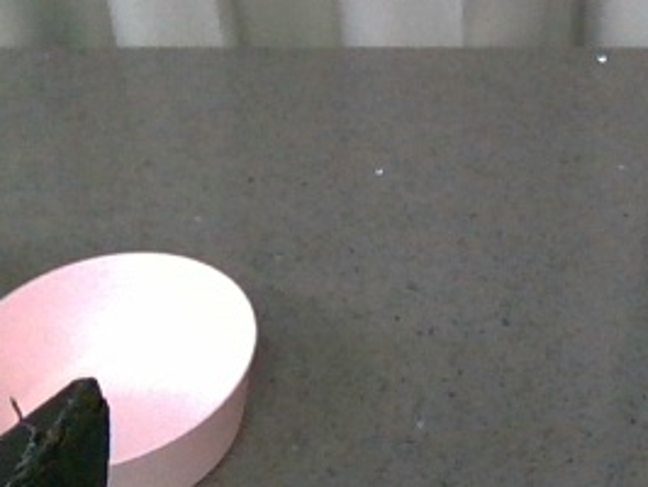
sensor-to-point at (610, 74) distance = 67 cm
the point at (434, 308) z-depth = 47 cm
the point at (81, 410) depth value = 10 cm
